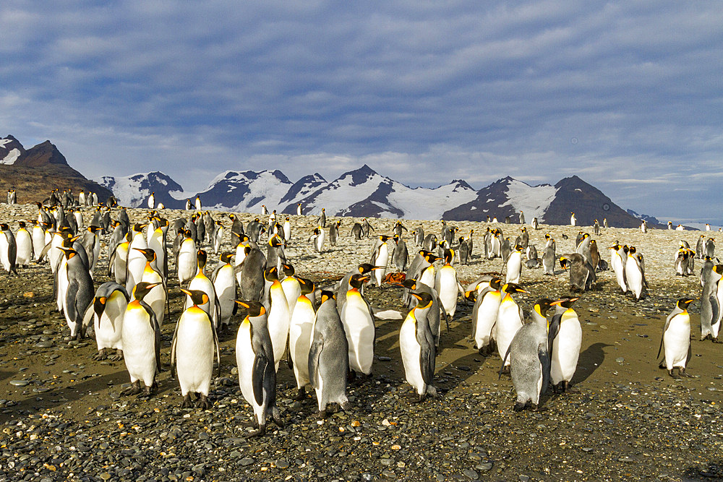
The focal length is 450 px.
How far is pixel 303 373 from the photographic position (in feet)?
17.4

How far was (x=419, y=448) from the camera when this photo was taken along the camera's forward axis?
4.06 meters

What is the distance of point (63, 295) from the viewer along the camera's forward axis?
23.9ft

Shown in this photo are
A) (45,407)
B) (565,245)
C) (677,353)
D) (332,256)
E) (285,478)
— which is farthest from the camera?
(565,245)

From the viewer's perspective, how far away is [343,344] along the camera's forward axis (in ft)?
16.0

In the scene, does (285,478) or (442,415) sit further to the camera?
(442,415)

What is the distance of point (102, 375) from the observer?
17.9ft

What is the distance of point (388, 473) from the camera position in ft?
12.0

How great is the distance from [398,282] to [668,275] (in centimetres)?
1036

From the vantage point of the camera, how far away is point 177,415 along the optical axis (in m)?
4.50

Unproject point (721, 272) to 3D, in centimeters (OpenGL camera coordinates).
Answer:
(660, -57, -827)

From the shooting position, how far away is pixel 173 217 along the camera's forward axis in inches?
1031

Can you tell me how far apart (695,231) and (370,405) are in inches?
1435

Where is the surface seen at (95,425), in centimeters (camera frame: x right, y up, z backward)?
(-251, -174, -426)

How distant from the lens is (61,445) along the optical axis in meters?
3.90

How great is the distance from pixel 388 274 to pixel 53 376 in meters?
7.90

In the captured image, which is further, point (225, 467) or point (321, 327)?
point (321, 327)

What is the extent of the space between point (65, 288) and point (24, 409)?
10.3ft

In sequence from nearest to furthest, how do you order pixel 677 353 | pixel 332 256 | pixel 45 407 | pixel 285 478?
1. pixel 285 478
2. pixel 45 407
3. pixel 677 353
4. pixel 332 256

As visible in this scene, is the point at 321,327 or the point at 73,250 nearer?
the point at 321,327

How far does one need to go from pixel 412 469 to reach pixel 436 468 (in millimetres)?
205

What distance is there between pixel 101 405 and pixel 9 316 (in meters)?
4.35

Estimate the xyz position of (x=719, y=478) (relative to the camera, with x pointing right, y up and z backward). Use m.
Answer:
(2.95, -1.95, -3.71)
